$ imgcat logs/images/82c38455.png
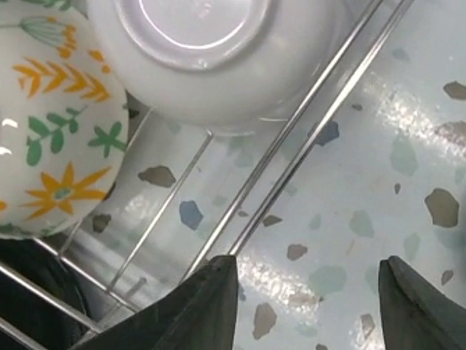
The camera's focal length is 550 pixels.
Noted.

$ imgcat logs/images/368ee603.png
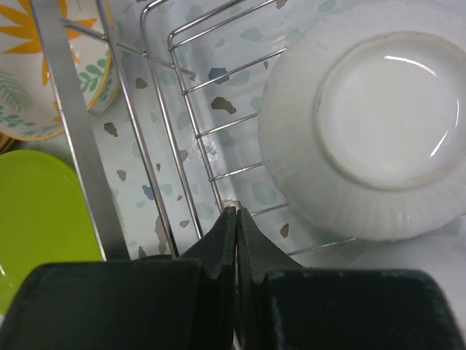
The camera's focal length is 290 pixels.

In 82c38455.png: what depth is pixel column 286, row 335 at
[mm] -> approx. 288 mm
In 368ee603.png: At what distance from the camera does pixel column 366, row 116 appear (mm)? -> approx. 108 mm
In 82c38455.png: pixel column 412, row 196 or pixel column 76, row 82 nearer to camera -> pixel column 76, row 82
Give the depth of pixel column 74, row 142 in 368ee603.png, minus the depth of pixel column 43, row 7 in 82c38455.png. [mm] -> -133 mm
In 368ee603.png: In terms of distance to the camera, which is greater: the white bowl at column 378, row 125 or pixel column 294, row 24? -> pixel column 294, row 24
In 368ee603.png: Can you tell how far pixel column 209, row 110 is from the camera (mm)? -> approx. 212 mm
